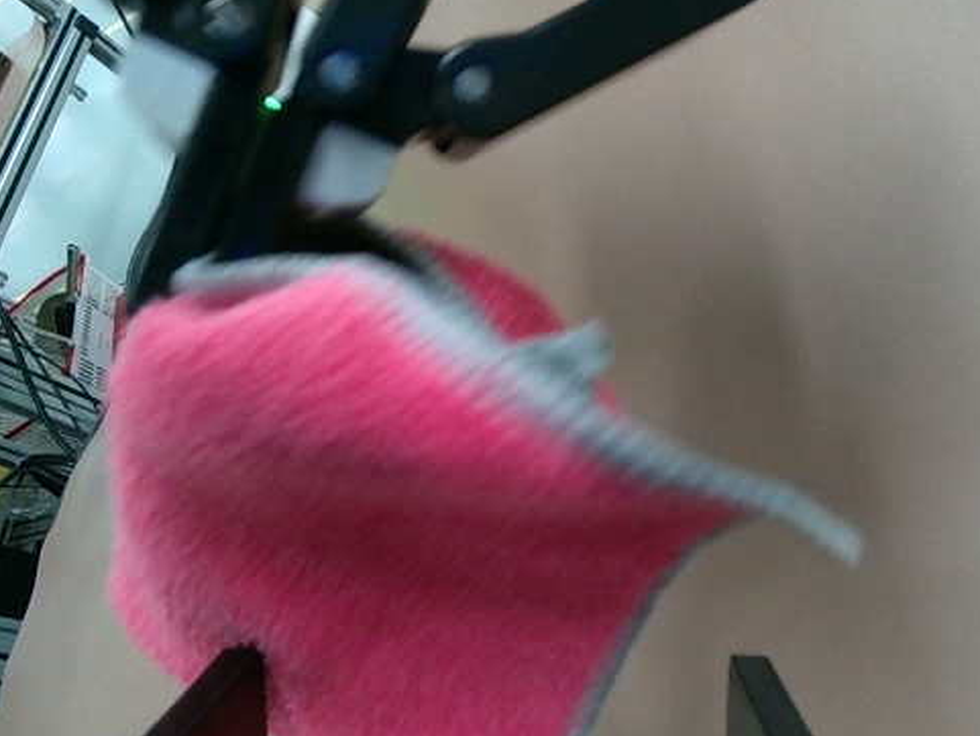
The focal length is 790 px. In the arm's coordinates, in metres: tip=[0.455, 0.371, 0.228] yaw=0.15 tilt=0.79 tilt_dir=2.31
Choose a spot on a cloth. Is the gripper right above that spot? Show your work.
Cloth: at (369, 545)
Spot straight below the gripper: (503, 671)
Offset right in the image: about -0.001 m
Offset up in the image: about 0.015 m
Image right, in the arm's axes = (cos(yaw), sin(yaw)) = (cos(0.15), sin(0.15)) = (0.989, 0.149)
Image up, in the arm's axes = (-sin(yaw), cos(yaw)) = (-0.149, 0.989)
Move = offset right * image right + offset up * image up = -0.001 * (0.989, 0.149) + 0.015 * (-0.149, 0.989) = (-0.003, 0.015) m
New position = tip + move = (0.455, 0.371) + (-0.003, 0.015) = (0.452, 0.386) m
Length of the move = sqrt((-0.003)^2 + 0.015^2) = 0.015 m
Lined up (within 0.02 m)? 0.015 < 0.02, so yes
